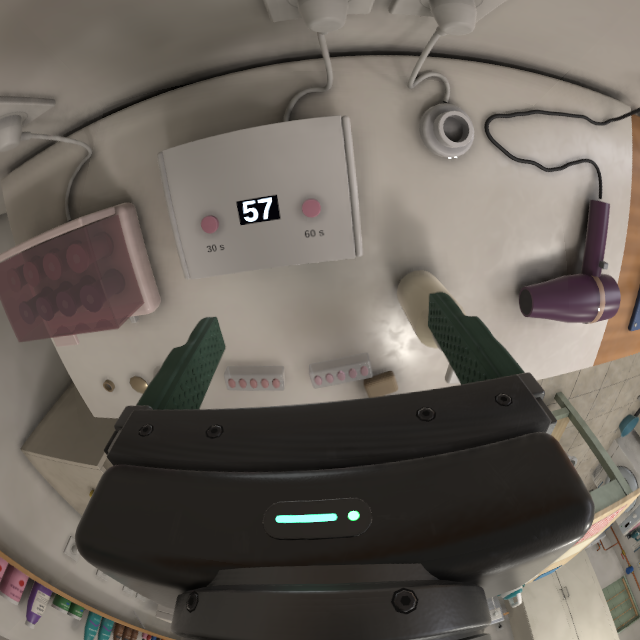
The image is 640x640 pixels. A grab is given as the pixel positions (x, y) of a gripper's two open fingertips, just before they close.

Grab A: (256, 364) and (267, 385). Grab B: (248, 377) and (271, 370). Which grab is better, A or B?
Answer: A

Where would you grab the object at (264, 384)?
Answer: [[258, 393], [267, 357]]

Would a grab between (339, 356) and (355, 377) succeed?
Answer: Yes

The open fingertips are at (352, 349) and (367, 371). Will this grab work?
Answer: No

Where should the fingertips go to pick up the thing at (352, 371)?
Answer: [[337, 351], [355, 383]]

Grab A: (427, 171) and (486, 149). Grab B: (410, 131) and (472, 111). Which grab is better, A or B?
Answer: B

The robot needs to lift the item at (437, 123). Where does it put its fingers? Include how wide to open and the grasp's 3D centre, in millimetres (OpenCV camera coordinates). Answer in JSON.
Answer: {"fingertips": [[434, 96], [455, 166]], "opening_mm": 90, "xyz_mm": [149, -223, 309]}

